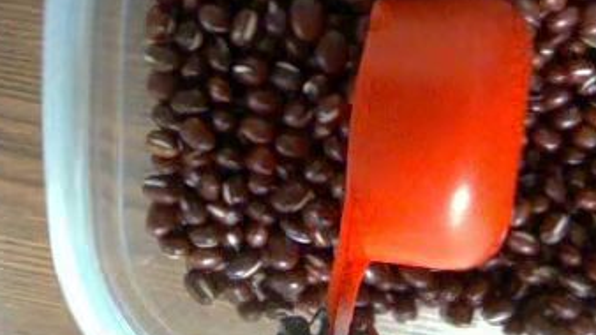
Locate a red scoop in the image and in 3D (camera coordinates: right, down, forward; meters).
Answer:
(434, 140), at (0.028, -0.006, 0.114)

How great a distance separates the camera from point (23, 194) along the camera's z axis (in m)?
0.195

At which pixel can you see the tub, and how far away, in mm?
[97, 87], 174 mm

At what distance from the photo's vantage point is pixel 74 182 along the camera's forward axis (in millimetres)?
185

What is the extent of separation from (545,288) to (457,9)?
0.264 ft

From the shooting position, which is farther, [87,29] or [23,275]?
[23,275]

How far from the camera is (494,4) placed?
123 millimetres

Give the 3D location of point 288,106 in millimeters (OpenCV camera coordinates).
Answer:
(-2, -16, 152)

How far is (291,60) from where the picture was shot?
0.149 meters

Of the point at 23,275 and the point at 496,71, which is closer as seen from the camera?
the point at 496,71

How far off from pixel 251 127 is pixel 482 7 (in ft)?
0.223

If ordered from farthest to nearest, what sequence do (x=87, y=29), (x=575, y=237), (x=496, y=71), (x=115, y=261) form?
1. (x=115, y=261)
2. (x=87, y=29)
3. (x=575, y=237)
4. (x=496, y=71)

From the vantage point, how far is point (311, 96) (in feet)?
0.487

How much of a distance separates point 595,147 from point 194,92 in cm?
10.7

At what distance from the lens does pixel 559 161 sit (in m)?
0.145

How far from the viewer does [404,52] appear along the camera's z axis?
118mm

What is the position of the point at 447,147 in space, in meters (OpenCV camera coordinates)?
(0.030, -0.004, 0.114)

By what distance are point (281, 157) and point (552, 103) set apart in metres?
0.072

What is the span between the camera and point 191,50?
158 millimetres
